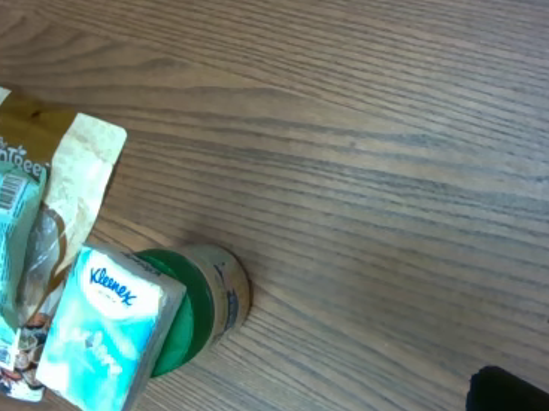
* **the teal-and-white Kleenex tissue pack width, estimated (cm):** 5.4
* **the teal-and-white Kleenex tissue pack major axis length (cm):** 7.6
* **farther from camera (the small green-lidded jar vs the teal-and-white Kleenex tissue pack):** small green-lidded jar
